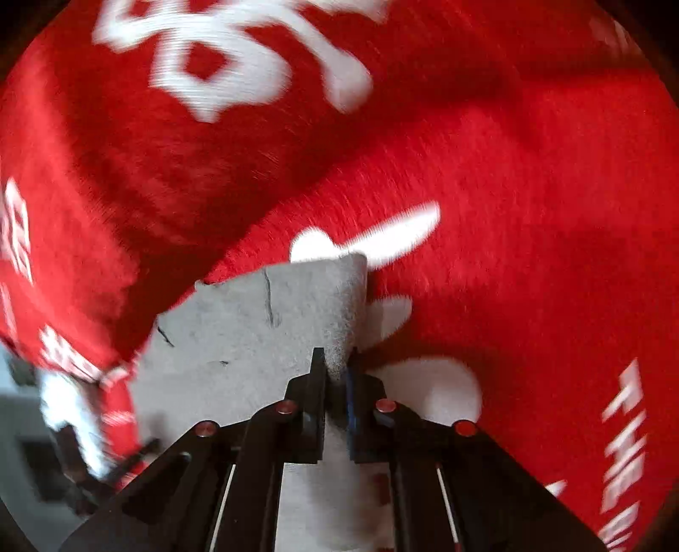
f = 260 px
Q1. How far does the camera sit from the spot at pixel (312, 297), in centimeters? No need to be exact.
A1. 18

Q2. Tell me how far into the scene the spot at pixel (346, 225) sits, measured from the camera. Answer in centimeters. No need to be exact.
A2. 19

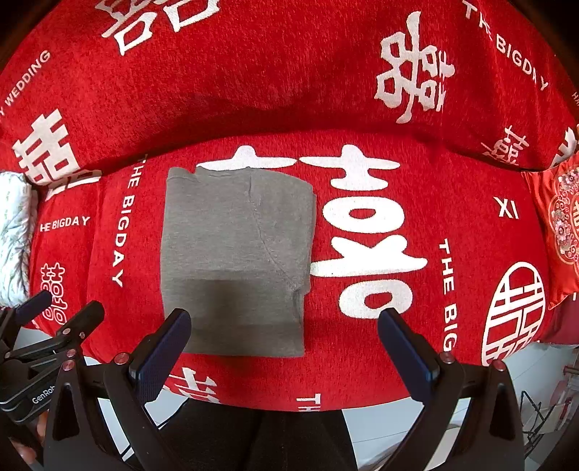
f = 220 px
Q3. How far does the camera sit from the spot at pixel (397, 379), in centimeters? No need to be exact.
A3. 29

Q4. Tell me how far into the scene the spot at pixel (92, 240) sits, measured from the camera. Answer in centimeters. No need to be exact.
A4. 40

